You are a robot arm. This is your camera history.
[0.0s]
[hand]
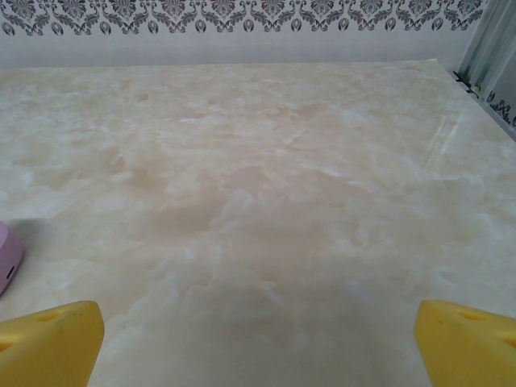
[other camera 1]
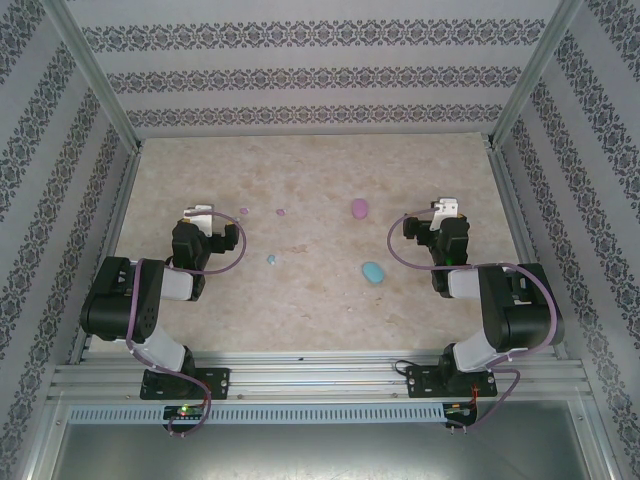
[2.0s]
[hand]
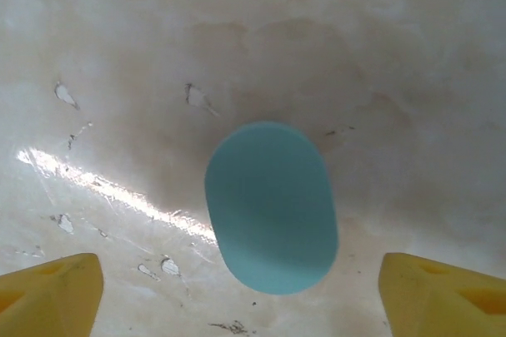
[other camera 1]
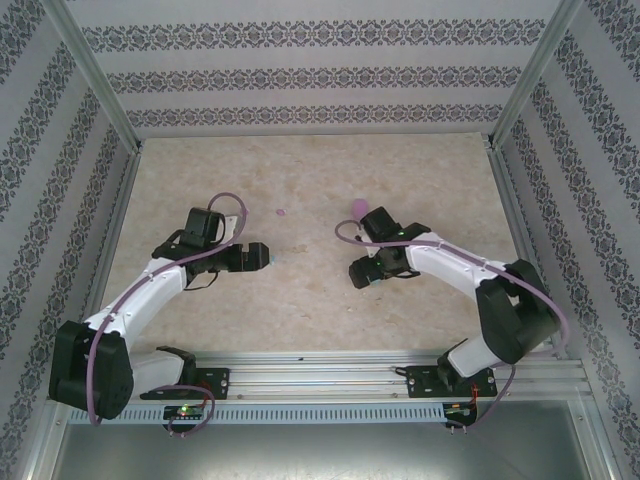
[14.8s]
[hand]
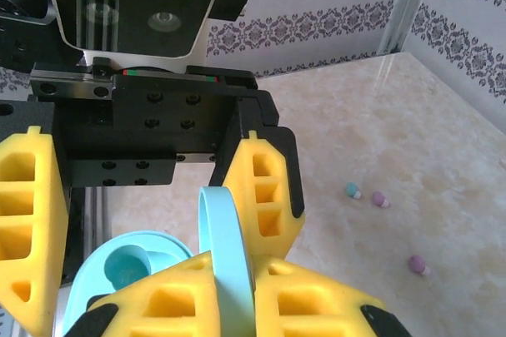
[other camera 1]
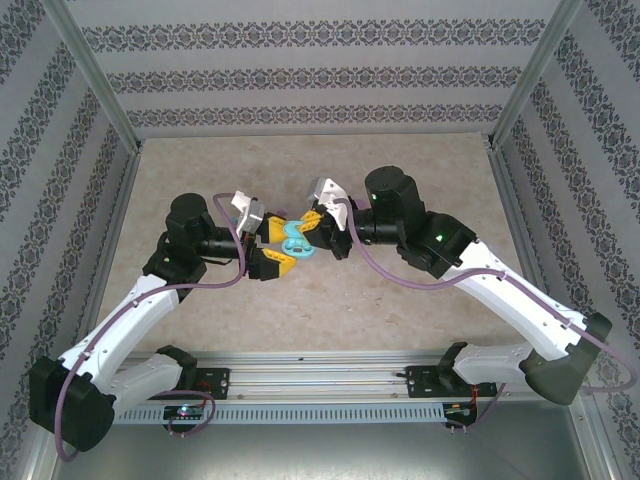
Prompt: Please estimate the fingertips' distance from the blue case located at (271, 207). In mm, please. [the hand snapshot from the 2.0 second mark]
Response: 21 millimeters from the fingertips.

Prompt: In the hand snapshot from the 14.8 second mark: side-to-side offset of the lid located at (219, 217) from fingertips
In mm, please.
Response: 6 millimeters to the left, roughly.

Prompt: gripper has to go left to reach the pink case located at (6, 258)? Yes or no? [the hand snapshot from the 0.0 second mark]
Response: Yes.

